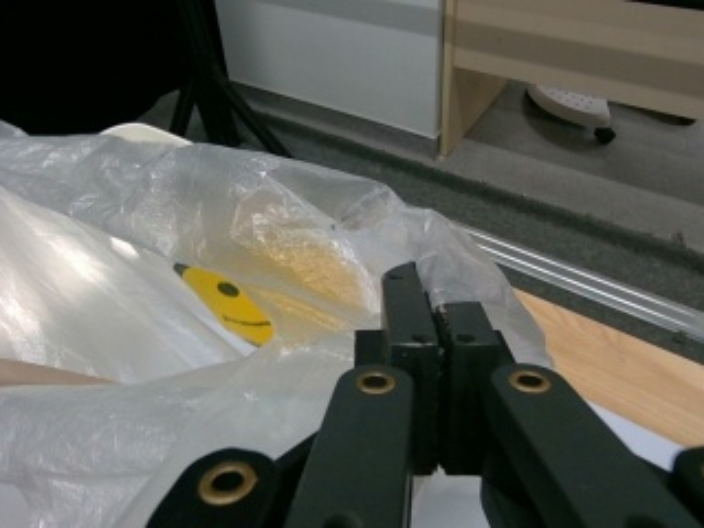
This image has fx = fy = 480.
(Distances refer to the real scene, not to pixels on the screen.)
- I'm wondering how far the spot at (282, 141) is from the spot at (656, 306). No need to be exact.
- ~133 cm
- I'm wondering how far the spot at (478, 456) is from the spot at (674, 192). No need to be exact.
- ~166 cm
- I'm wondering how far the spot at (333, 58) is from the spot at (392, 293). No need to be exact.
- ~166 cm
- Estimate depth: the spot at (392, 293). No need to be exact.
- ~10 cm
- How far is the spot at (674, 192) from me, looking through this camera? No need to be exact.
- ~141 cm
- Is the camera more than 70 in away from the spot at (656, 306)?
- Nope
